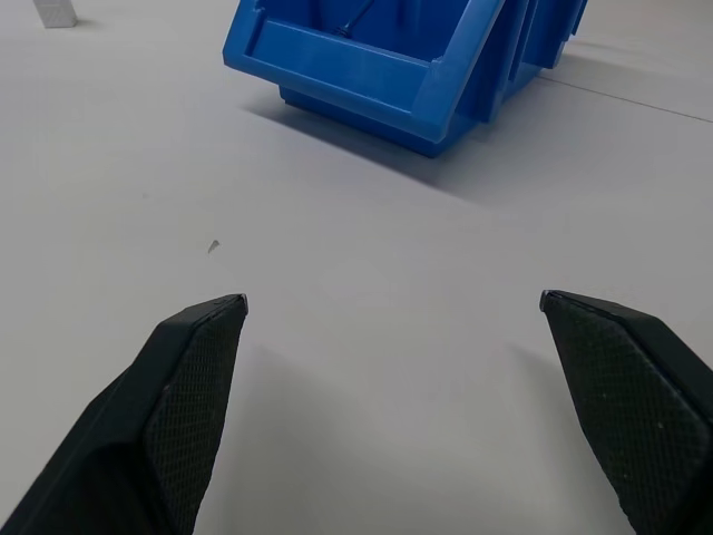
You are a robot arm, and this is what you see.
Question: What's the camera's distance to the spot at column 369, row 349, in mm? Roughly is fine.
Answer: About 135 mm.

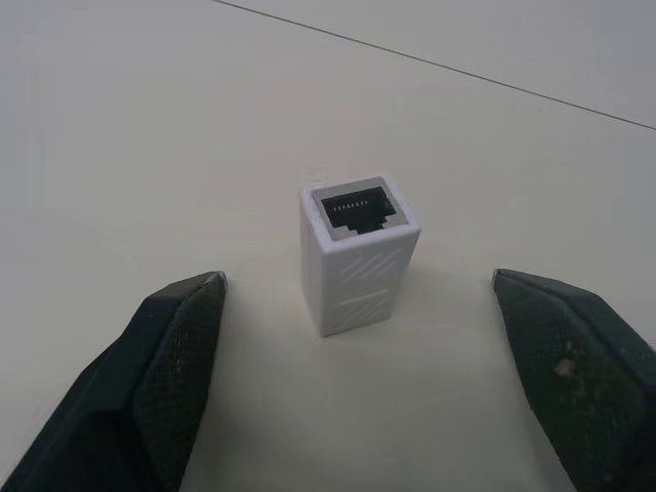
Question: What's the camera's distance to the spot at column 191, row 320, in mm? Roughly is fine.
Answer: About 77 mm.

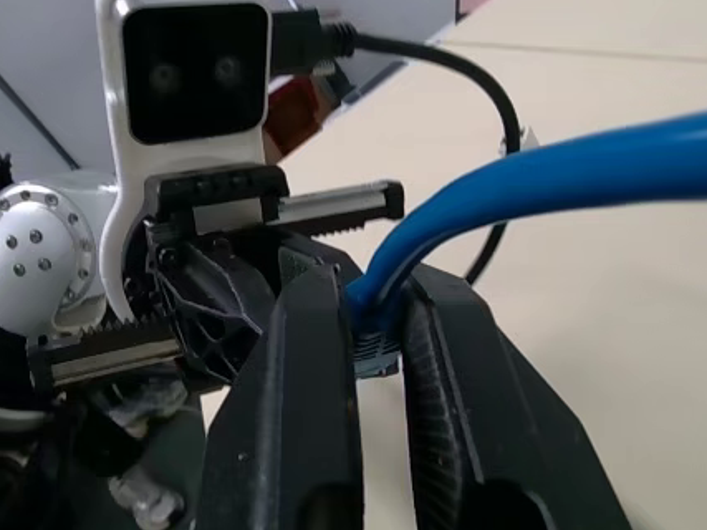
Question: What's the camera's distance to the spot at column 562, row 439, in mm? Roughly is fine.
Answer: About 66 mm.

